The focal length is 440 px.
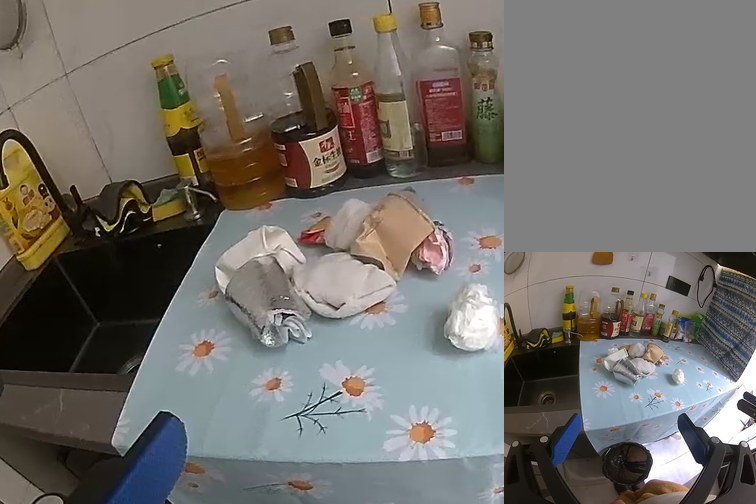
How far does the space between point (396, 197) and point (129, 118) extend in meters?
0.566

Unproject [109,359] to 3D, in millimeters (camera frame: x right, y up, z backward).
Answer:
(-293, -204, -820)

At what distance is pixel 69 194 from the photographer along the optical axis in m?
0.879

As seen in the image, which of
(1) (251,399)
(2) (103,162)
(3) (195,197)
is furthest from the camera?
(2) (103,162)

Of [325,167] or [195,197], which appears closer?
[325,167]

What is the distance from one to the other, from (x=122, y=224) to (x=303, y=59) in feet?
1.398

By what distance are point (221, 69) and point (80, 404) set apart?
47.5 cm

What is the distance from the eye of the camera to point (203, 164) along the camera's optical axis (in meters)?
0.727

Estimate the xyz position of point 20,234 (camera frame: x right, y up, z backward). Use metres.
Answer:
(-0.479, 0.047, -0.795)

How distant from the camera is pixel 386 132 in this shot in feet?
1.937

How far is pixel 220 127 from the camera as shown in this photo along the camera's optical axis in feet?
2.104

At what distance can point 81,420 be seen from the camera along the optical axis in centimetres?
43.5

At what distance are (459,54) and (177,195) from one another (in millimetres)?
516

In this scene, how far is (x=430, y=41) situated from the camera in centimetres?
52.6

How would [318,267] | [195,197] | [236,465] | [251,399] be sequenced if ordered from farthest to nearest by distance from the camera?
[195,197], [318,267], [251,399], [236,465]

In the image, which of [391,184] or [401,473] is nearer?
[401,473]

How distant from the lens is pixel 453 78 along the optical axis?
0.534 m

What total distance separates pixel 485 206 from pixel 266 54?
1.347ft

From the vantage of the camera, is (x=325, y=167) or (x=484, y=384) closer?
(x=484, y=384)

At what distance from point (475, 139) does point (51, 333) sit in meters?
0.848

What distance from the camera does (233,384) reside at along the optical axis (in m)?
0.402

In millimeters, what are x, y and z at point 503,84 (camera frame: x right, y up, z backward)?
(361, 267, -540)

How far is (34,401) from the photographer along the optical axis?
49.3 centimetres
